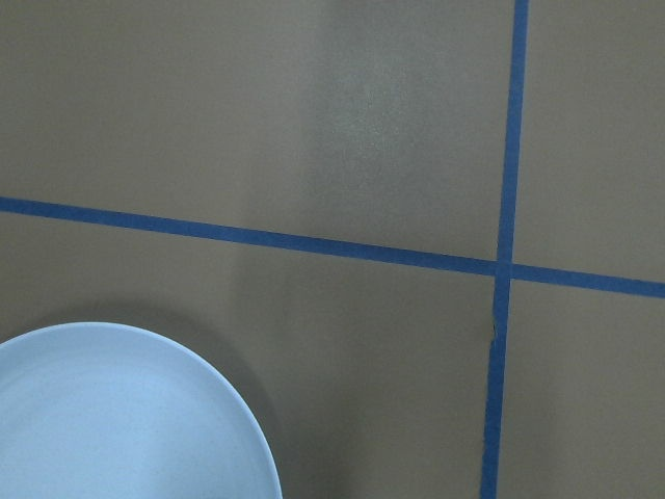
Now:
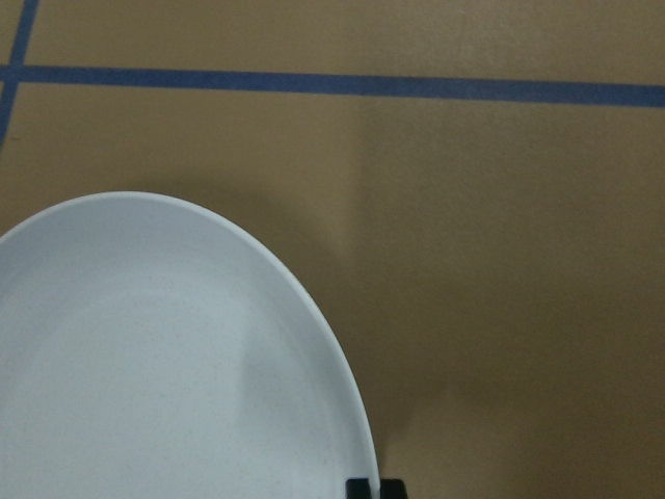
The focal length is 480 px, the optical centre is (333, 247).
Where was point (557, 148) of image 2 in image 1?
[321, 286]
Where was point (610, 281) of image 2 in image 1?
[346, 379]
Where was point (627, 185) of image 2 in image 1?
[362, 314]
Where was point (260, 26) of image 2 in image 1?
[121, 179]
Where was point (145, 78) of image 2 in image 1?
[28, 211]
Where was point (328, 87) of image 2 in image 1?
[170, 231]
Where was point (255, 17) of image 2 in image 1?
[118, 171]
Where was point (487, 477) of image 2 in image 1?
out of view
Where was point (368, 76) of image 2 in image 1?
[199, 225]
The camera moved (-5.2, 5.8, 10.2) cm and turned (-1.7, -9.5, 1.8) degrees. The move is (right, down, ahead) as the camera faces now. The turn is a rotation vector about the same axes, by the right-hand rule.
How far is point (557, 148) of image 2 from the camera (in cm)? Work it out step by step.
Match in image 1: (321, 286)
Lens distortion: small
With the camera's turn undone = (321, 286) rotated by (1.7, 9.5, -1.8) degrees = (402, 271)
Shift in x = 402 - 557 = -155 px
Pixels from centre = 402 - 333 = 69 px
Depth = (focal length × move right - pixels from centre × move ahead) / shift = (480 × (-5.2) - 69 × 10.2) / (-155) = (-2496 - 703.8) / (-155) = -3199.8 / (-155) = 20.6 cm
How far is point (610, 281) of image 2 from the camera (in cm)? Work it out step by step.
Match in image 1: (346, 379)
Lens distortion: small
With the camera's turn undone = (346, 379) rotated by (1.7, 9.5, -1.8) degrees = (430, 364)
Shift in x = 430 - 610 = -180 px
Pixels from centre = 430 - 333 = 97 px
Depth = (focal length × move right - pixels from centre × move ahead) / shift = (480 × (-5.2) - 97 × 10.2) / (-180) = (-2496 - 989.4) / (-180) = -3485.4 / (-180) = 19.4 cm
